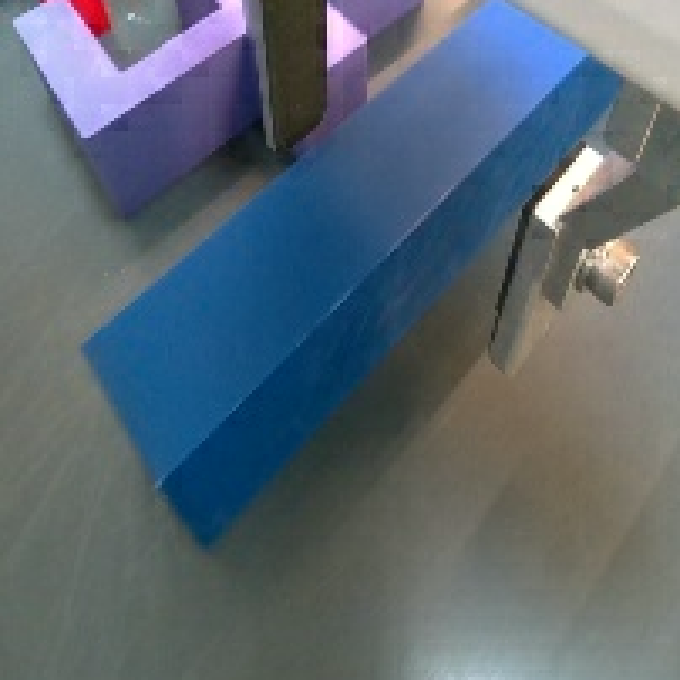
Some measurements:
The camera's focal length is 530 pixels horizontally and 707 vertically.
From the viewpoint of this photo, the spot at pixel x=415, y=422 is 15.6 cm away.
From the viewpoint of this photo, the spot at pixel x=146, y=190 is 19.7 cm away.
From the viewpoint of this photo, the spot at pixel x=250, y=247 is 13.9 cm away.
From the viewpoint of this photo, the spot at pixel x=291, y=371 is 12.9 cm away.
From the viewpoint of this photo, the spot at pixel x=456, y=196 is 14.7 cm away.
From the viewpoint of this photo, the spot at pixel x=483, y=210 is 16.5 cm away.
